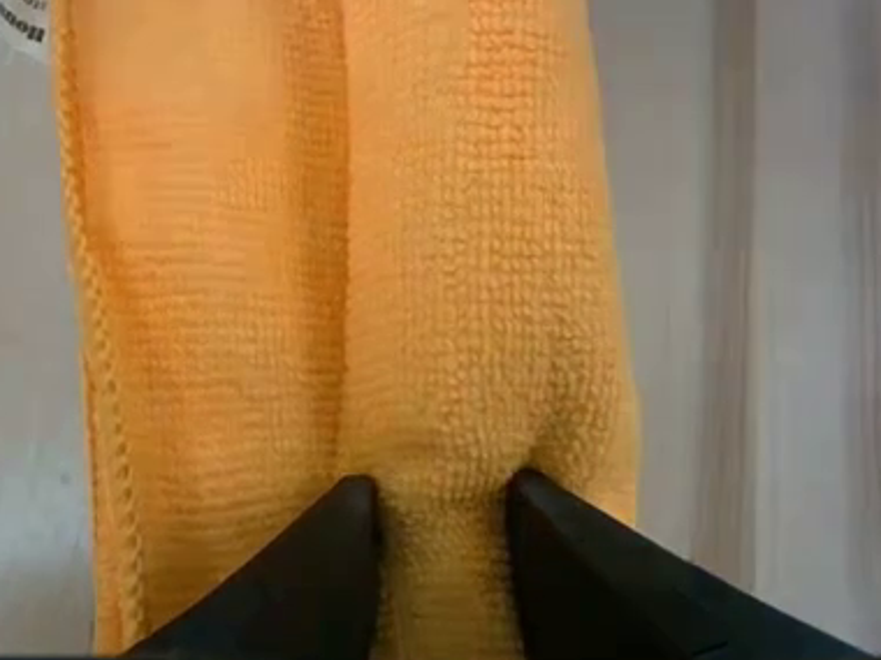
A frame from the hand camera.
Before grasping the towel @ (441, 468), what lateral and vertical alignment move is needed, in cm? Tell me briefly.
0.0 cm right and 1.0 cm up.
